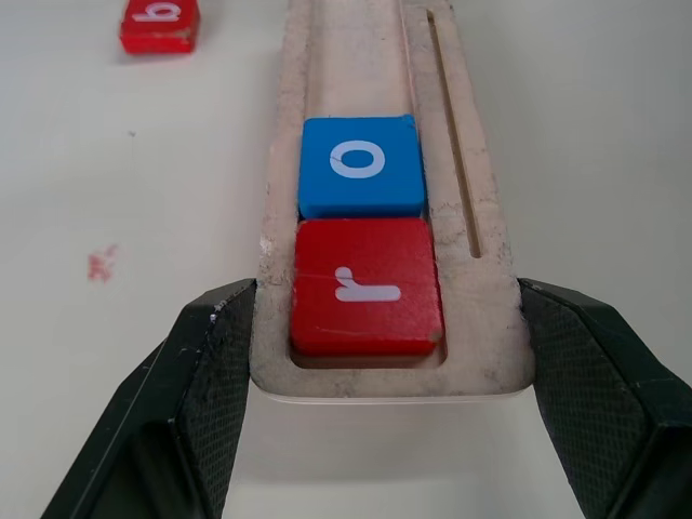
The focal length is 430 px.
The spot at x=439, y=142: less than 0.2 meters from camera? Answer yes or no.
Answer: Yes.
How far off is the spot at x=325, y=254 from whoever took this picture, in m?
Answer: 0.095
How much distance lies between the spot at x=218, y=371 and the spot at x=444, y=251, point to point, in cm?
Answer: 5.7
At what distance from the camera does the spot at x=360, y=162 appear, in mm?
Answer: 107
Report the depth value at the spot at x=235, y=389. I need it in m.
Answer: 0.081
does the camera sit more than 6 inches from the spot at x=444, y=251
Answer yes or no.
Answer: No.
